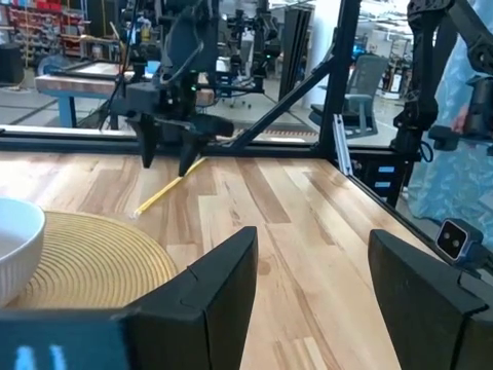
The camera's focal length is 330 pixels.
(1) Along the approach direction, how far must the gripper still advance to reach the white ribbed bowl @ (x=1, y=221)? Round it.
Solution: Around 0.19 metres.
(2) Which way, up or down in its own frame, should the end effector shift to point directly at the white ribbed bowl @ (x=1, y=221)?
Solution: Down.
